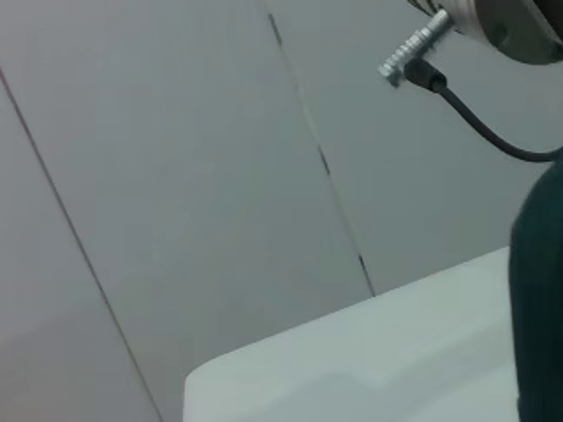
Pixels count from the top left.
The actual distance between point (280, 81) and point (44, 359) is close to 55 cm.
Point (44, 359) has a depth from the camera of 163 cm.
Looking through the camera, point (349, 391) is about 66 cm away.
